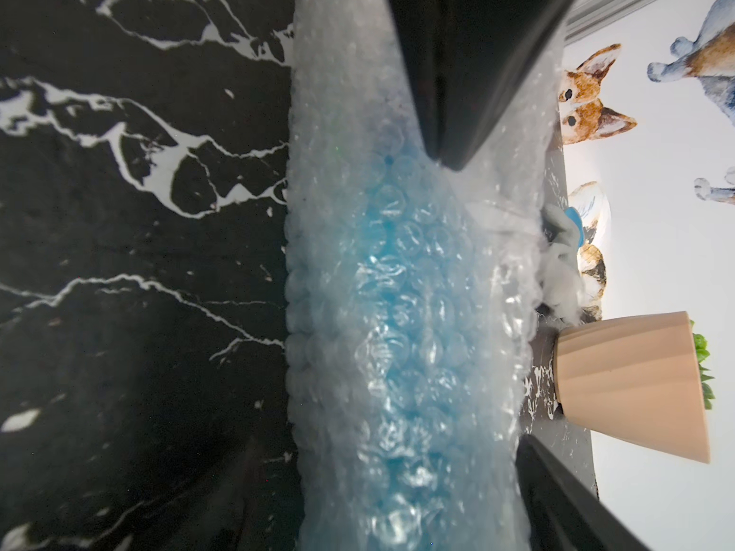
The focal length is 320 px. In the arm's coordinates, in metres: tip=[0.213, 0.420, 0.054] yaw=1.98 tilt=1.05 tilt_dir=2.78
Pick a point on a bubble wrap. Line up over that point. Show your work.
Bubble wrap: pixel (413, 292)
Going straight down, the gripper lands at: (315, 431)
Offset right in the picture: about -0.009 m, after correcting for the viewing angle (in raw pixels, the point is right of the landing spot)
Offset up in the picture: about 0.043 m
Picture right, in the arm's axes = (cos(yaw), sin(yaw)) = (cos(1.98), sin(1.98)) = (-0.398, 0.917)
Picture up, in the arm's axes = (-sin(yaw), cos(yaw)) = (-0.917, -0.398)
Move = offset right * picture right + offset up * picture up = -0.009 * (-0.398, 0.917) + 0.043 * (-0.917, -0.398) = (-0.036, -0.025) m
New position = tip + move = (0.213, 0.420) + (-0.036, -0.025) = (0.177, 0.395) m
Length of the move = sqrt((-0.036)^2 + (-0.025)^2) = 0.044 m
Lined up already (within 0.02 m)? 0.044 >= 0.02, so no
